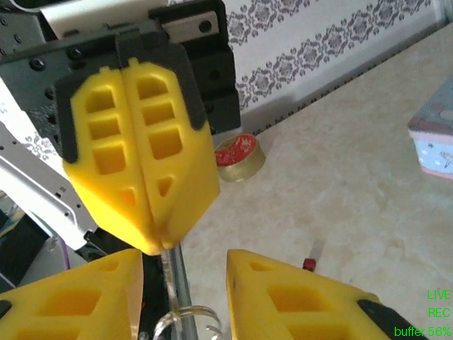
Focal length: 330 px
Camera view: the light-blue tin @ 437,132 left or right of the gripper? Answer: With respect to the fingers, the light-blue tin @ 437,132 is located on the right.
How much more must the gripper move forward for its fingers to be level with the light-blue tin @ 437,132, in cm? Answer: Only counting the approach direction, the light-blue tin @ 437,132 is forward of the fingertip plane by 27.6cm.
